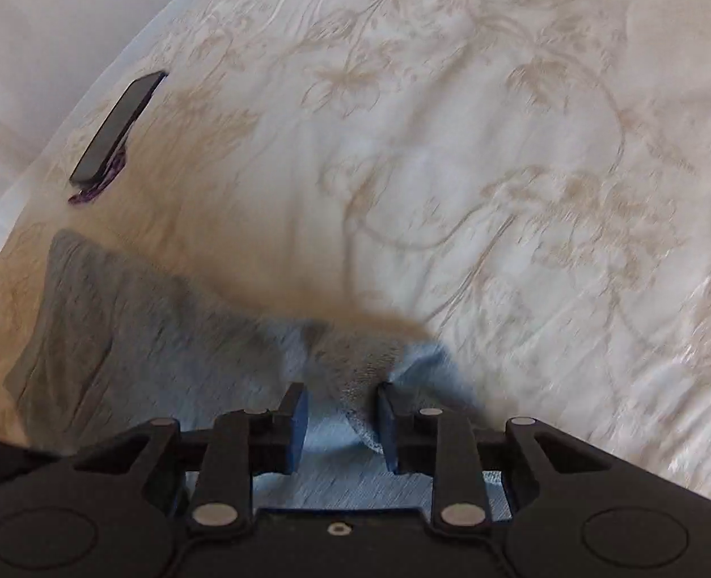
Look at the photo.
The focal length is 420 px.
Q1. Judging from the image, how far is the dark phone at (119, 129) from the spot at pixel (646, 355)? Use millimeters.
A1. About 512mm.

Q2. Judging from the image, how far is the pants at (365, 367) from the bedspread at (502, 146)? Use millimeters.
A2. About 142mm.

Q3. Judging from the image, how far is the spot at pixel (73, 266) from the spot at pixel (235, 80)? Use millimeters.
A3. About 203mm.

